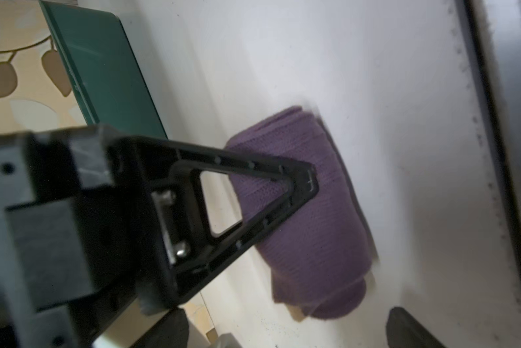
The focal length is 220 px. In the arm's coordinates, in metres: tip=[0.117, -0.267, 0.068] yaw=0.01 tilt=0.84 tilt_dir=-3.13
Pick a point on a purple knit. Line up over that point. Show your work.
Purple knit: pixel (316, 253)
Going straight down, the gripper lands at: (318, 293)
Offset right in the image ≈ -0.008 m
Offset up in the image ≈ 0.015 m
Image right, in the arm's axes = (cos(yaw), sin(yaw)) = (cos(0.01), sin(0.01)) = (1.000, 0.010)
Image up, in the arm's axes = (-sin(yaw), cos(yaw)) = (-0.010, 1.000)
Move = offset right * image right + offset up * image up = -0.008 * (1.000, 0.010) + 0.015 * (-0.010, 1.000) = (-0.008, 0.015) m
New position = tip + move = (0.117, -0.267) + (-0.008, 0.015) = (0.109, -0.252) m
Length of the move = sqrt((-0.008)^2 + 0.015^2) = 0.017 m
Lined up already (within 0.02 m)? 0.017 < 0.02, so yes
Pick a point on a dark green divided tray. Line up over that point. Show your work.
Dark green divided tray: pixel (111, 93)
Going straight down, the gripper lands at: (318, 293)
Offset right in the image ≈ -0.382 m
Offset up in the image ≈ 0.066 m
Image right, in the arm's axes = (cos(yaw), sin(yaw)) = (cos(0.01), sin(0.01)) = (1.000, 0.010)
Image up, in the arm's axes = (-sin(yaw), cos(yaw)) = (-0.010, 1.000)
Move = offset right * image right + offset up * image up = -0.382 * (1.000, 0.010) + 0.066 * (-0.010, 1.000) = (-0.383, 0.062) m
New position = tip + move = (0.117, -0.267) + (-0.383, 0.062) = (-0.266, -0.205) m
Length of the move = sqrt((-0.383)^2 + 0.062^2) = 0.388 m
Lined up already (within 0.02 m)? 0.388 >= 0.02, so no
